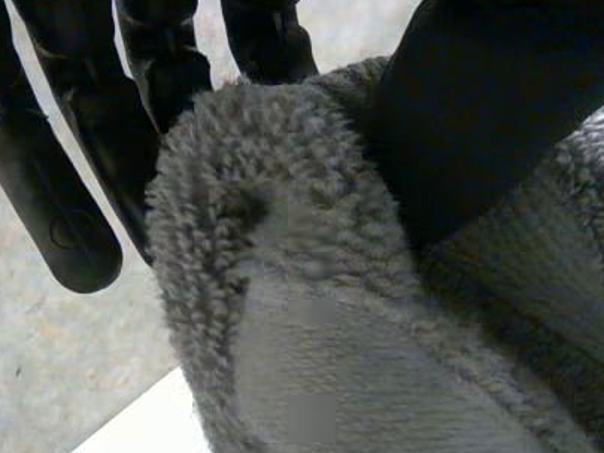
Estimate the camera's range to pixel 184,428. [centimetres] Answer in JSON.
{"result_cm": 47.6}
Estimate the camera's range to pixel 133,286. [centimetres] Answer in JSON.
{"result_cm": 60.3}
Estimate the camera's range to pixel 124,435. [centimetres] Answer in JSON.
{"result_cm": 52.8}
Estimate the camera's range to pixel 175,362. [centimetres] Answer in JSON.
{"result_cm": 62.1}
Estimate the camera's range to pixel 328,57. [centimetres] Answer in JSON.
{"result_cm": 71.7}
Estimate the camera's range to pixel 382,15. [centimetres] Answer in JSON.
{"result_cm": 75.4}
